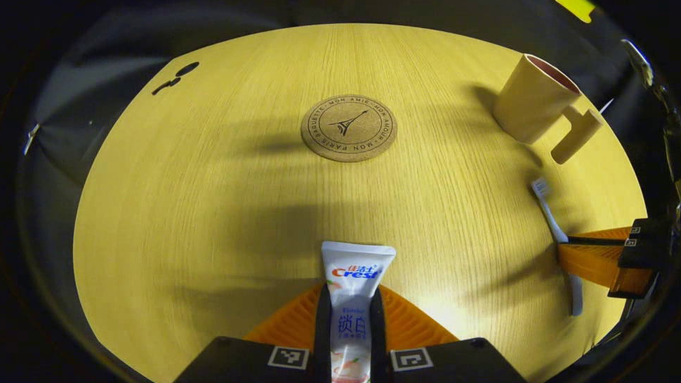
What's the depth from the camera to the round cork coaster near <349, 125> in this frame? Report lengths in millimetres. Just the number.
191
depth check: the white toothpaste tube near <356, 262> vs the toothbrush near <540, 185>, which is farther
toothbrush
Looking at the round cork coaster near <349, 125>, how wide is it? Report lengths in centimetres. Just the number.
8.5
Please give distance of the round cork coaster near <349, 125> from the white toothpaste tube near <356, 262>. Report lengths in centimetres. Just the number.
13.1
